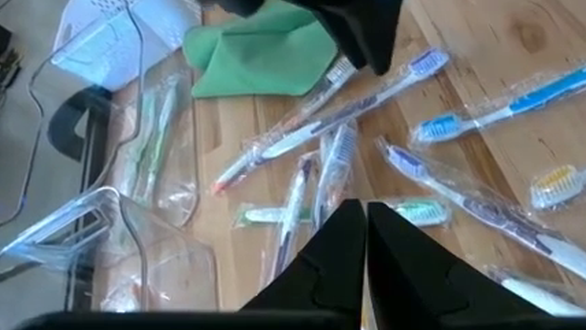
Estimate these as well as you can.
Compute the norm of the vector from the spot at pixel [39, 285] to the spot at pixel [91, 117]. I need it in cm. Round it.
Looks like 193 cm.
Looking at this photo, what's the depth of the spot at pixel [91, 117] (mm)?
613 mm.
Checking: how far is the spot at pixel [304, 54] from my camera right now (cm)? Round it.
Estimated at 43 cm.
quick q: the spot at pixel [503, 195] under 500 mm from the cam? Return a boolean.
True
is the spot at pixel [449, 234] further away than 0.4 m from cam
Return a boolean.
False
